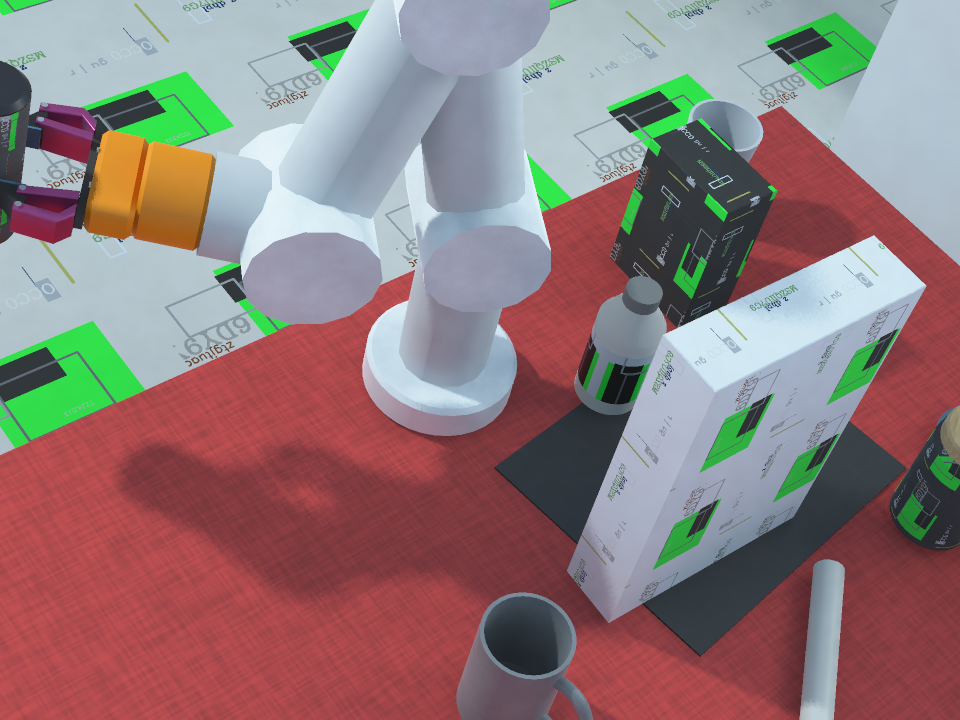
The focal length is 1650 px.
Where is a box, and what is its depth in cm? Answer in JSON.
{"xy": [692, 220], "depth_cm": 139.2}
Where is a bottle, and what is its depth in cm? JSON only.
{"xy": [621, 348], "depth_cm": 132.2}
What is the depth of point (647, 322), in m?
1.315
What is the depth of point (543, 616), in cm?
115.9
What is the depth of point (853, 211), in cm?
160.8
